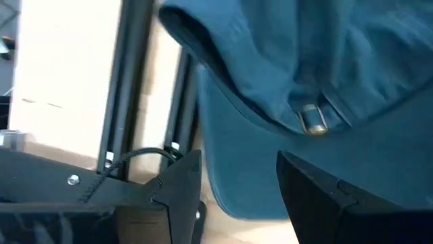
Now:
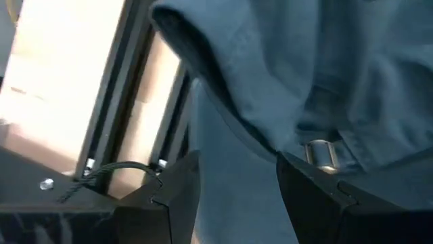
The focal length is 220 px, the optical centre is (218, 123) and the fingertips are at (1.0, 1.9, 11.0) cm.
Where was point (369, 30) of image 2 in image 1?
[340, 5]
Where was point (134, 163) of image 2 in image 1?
[151, 149]
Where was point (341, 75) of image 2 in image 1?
[320, 47]
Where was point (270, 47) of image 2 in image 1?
[258, 30]
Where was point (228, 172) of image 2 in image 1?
[235, 142]
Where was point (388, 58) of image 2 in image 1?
[359, 27]
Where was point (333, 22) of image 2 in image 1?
[309, 2]
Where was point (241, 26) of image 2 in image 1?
[233, 16]
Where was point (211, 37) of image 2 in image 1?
[209, 27]
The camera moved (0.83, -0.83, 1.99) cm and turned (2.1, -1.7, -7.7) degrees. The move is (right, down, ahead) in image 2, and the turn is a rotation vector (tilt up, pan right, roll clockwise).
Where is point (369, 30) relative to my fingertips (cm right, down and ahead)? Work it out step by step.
Same point in image 1: (340, 5)
Lens distortion: small
Without the rotation = (340, 5) rotated by (-2.1, 1.7, 7.7) degrees = (361, 31)
Disparity in x = 361 - 369 = -8 px, too small to triangulate
Estimated depth ~ 11.9 cm
Right of the camera = (x - centre x) * depth / focal length = (369 - 218) * 11.9 / 220 = 8.2 cm
Down from the camera = (y - centre y) * depth / focal length = (30 - 123) * 11.9 / 220 = -5.0 cm
From the fingertips = (right, down, depth) - fingertips = (8.2, -5.0, 11.9) - (1.0, 1.9, 11.0) = (7.2, -6.9, 0.9) cm
Is that point where the fingertips would close? no
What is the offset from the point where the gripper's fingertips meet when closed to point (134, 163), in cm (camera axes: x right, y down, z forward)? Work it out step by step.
Same point in image 1: (151, 149)
Lens distortion: small
Without the rotation = (151, 149) rotated by (-2.1, 1.7, 7.7) degrees = (154, 148)
Disparity in x = 154 - 134 = 20 px
Pixels from centre = 154 - 218 = -64 px
Depth = (focal length * move right - pixels from centre * move ahead) / disparity = (220 * 0.83 - (-64) * 1.99) / 20 = (182.6 - (-127.36)) / 20 = 309.96 / 20 = 15.5 cm
Right of the camera = (x - centre x) * depth / focal length = (134 - 218) * 15.5 / 220 = -5.9 cm
Down from the camera = (y - centre y) * depth / focal length = (163 - 123) * 15.5 / 220 = 2.8 cm
From the fingertips = (right, down, depth) - fingertips = (-5.9, 2.8, 15.5) - (1.0, 1.9, 11.0) = (-6.9, 0.9, 4.5) cm
Is that point where the fingertips would close? no
